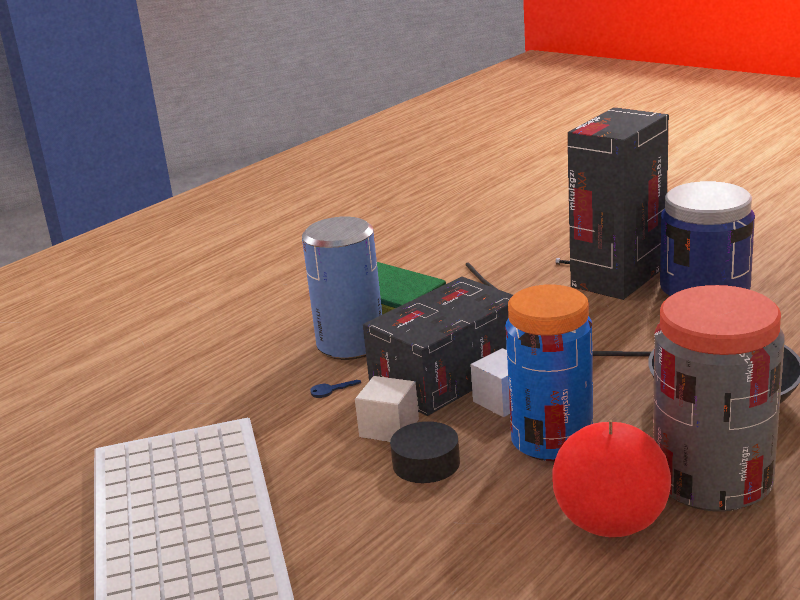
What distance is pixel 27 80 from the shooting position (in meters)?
3.335

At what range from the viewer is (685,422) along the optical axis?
76.7 cm

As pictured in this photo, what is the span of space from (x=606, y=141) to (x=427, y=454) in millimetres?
374

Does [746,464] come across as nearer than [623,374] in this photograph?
Yes

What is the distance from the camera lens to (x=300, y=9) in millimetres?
4352

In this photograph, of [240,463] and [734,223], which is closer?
[240,463]

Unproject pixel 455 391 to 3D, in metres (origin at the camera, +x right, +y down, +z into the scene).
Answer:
(0.048, 0.079, 0.958)

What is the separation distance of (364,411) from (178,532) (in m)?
0.186

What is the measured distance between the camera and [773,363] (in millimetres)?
746

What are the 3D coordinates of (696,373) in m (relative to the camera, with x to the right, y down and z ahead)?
(0.199, 0.049, 0.745)

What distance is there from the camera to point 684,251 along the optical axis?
105.8 cm

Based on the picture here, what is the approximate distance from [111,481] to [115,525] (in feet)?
0.194

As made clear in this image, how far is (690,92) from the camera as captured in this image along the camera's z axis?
1729 mm

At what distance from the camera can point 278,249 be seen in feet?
4.271

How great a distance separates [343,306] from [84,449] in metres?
0.259

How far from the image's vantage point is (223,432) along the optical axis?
91.6 cm

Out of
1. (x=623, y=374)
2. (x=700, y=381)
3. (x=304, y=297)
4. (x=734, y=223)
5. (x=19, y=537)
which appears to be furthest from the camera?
(x=304, y=297)

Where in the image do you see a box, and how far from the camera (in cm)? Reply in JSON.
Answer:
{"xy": [617, 200], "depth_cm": 106.4}
